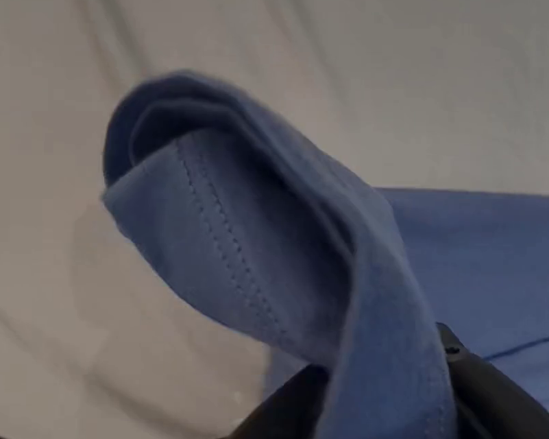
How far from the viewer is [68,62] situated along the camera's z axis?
0.796 ft

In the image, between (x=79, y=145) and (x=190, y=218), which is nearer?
(x=190, y=218)

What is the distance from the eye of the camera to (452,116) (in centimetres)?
24.7

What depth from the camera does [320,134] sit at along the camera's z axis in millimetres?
242

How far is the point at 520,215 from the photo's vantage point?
23.2cm

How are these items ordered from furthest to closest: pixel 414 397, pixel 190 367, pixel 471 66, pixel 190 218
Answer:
1. pixel 471 66
2. pixel 190 367
3. pixel 190 218
4. pixel 414 397

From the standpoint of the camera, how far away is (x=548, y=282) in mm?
221

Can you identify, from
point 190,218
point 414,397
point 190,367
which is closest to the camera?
point 414,397

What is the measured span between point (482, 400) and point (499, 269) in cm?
18.9

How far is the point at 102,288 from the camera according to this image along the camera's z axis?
22.9 centimetres

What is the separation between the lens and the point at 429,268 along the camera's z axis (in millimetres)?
221

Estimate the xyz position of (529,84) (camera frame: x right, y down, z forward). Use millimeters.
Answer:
(204, -109, 254)

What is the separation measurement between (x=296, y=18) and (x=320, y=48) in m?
0.03

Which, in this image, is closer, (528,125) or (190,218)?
(190,218)

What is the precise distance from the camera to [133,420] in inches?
8.59

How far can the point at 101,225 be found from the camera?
0.764ft

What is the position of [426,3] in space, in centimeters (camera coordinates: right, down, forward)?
(11.3, -17.3, 26.0)

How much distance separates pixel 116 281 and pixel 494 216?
24.5cm

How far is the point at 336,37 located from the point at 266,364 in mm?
219

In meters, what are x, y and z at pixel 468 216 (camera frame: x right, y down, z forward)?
(0.125, 0.000, 0.232)

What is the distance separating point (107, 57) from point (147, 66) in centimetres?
3.2

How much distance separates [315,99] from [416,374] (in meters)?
0.20

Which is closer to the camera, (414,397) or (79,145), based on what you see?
(414,397)
